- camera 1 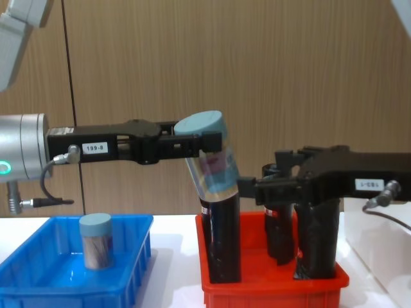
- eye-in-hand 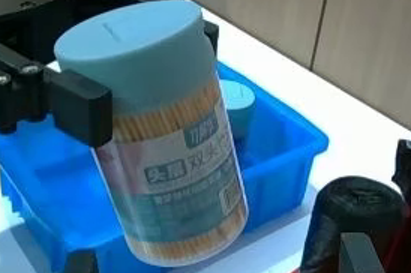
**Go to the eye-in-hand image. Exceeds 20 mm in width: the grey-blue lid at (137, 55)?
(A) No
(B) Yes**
B

